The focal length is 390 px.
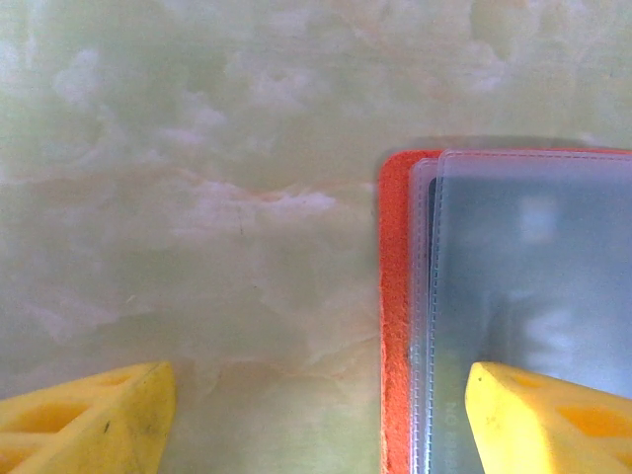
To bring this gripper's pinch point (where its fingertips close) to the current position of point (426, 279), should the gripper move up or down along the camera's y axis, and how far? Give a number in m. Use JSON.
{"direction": "up", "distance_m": 0.019}

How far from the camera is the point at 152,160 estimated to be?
0.097 m

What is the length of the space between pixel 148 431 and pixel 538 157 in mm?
113

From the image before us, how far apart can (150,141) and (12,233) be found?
4.0 centimetres

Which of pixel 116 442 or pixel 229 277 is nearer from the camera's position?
pixel 116 442

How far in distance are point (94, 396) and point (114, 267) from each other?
0.033 m

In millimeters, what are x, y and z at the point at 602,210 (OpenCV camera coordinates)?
(74, -7, 99)

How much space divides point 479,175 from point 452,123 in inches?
0.67

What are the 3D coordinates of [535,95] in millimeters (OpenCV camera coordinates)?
(62, -40, 108)

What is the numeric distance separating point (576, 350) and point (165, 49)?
131 millimetres

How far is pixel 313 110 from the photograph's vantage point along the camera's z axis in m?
0.102

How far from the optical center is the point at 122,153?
0.317 ft

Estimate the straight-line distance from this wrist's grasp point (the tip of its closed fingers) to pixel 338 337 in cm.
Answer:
0.7

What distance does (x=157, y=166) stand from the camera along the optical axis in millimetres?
97

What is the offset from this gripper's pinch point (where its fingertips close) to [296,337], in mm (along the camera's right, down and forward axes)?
(-6, -4, 3)

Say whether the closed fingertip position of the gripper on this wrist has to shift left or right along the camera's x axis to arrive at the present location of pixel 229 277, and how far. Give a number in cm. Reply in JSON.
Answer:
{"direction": "left", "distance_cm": 2.3}

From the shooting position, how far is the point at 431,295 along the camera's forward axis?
99 mm

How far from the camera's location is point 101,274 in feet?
0.311

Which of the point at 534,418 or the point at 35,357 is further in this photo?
the point at 35,357

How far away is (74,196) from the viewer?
0.095 meters

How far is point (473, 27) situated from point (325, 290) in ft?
0.275

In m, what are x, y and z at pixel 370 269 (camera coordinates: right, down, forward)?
(0.014, 0.008, 0.101)

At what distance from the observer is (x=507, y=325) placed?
9.8 centimetres

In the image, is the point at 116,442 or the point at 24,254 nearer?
the point at 116,442

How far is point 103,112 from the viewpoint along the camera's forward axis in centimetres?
9.7
